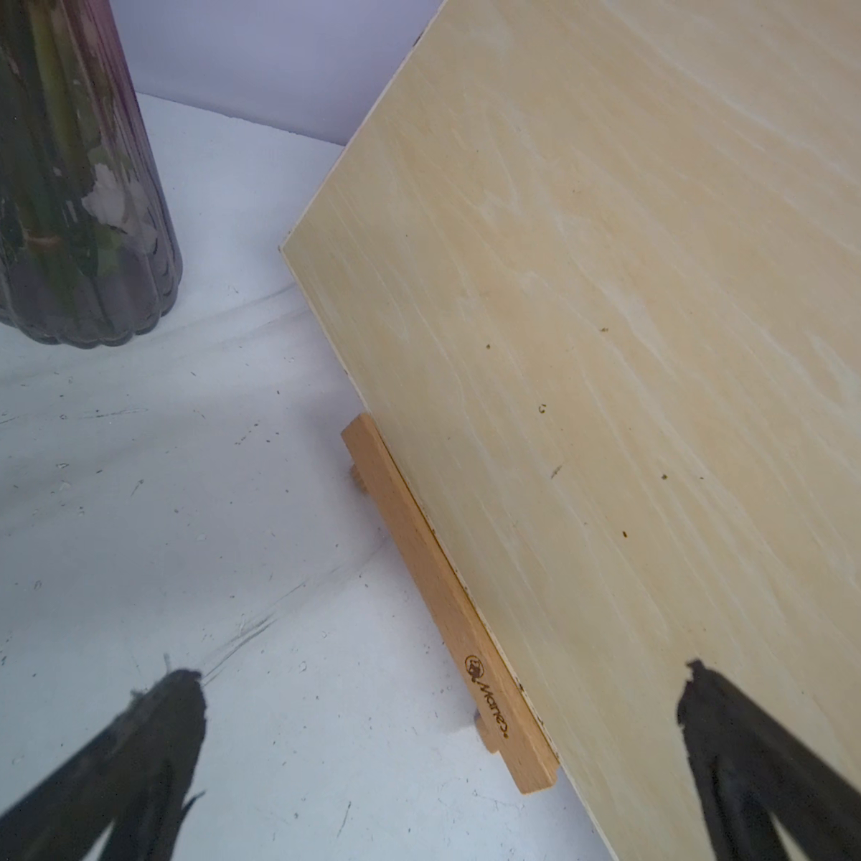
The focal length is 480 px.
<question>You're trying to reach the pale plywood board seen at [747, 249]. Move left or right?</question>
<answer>Hmm, right.</answer>
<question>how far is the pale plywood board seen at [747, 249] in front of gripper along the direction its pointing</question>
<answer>10 cm.</answer>
